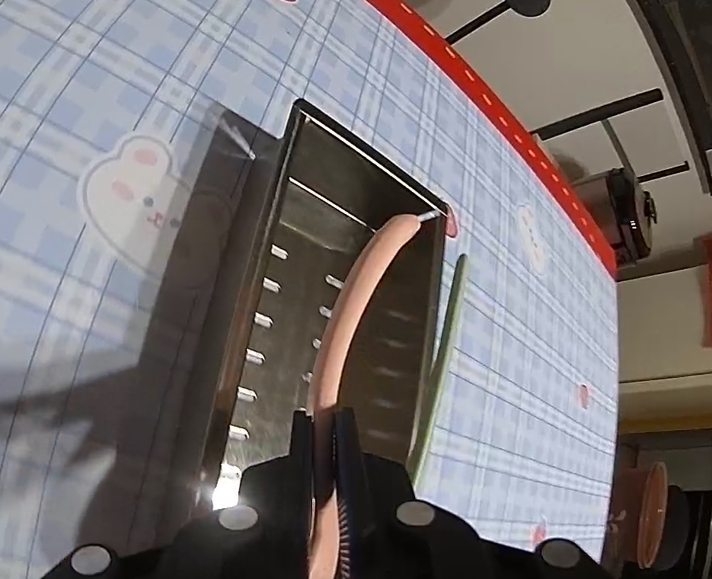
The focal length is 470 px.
Q: For this image, determine the depth of the spot at (627, 381).
A: About 1545 millimeters.
Q: What's farther from the viewpoint: the spot at (540, 190) or the spot at (702, 401)?
A: The spot at (702, 401), it's more distant.
Q: checking depth order, the spot at (483, 554) or the spot at (256, 335) nearer the camera?
A: The spot at (483, 554) is closest.
Q: Of the spot at (215, 178) and the spot at (472, 63), which is a longer way from the camera?
A: The spot at (472, 63), I'd say.
